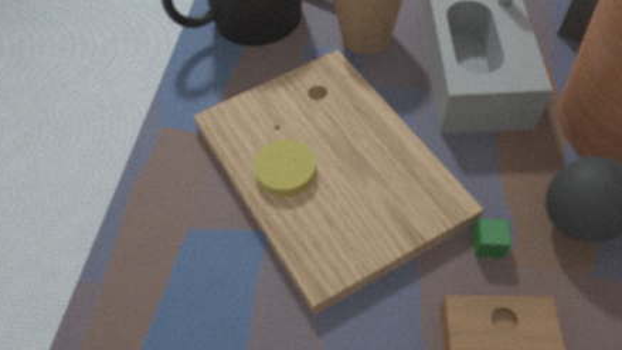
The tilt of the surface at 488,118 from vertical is 0 deg.
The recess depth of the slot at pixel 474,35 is 34 mm.
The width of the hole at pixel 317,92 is 16 mm.
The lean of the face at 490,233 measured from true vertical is 90 deg.
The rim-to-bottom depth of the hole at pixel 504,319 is 5 mm.
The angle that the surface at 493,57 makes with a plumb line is 1 deg.
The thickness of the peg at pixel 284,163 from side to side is 45 mm.
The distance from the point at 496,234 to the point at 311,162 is 137 mm.
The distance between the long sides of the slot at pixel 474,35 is 37 mm.
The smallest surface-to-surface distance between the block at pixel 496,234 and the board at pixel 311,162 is 5 mm.
